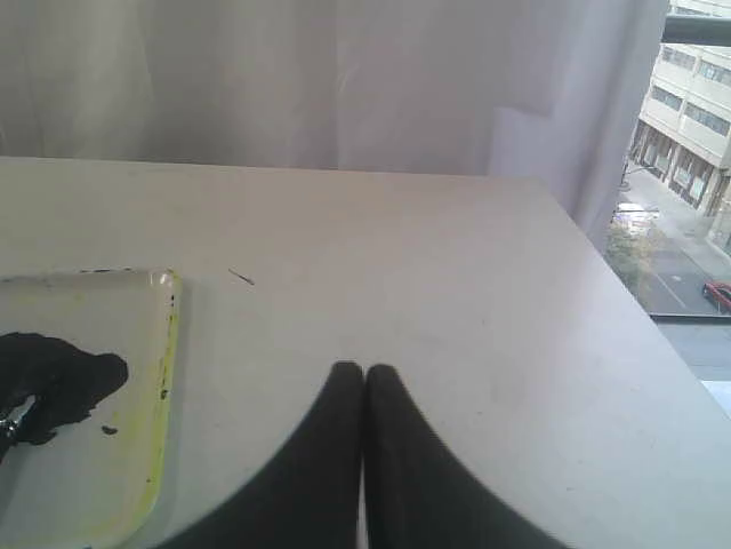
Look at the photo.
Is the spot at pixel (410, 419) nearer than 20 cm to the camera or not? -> yes
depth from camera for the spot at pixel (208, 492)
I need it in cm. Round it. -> 31 cm
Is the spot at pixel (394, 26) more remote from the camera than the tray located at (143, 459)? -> yes
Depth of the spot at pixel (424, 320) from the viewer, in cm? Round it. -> 46 cm
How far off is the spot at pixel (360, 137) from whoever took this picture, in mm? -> 732 mm
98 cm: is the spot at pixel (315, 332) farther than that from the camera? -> no
